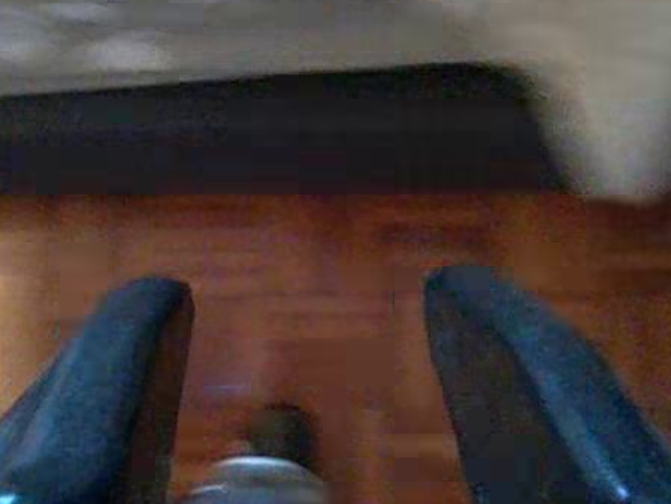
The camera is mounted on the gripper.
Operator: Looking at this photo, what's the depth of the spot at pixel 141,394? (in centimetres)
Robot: 6.5 cm
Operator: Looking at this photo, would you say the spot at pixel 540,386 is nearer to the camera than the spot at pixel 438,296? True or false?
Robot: true
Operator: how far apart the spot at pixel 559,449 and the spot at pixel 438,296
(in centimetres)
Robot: 3.8 cm
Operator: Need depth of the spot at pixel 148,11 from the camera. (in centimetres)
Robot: 35.1 cm
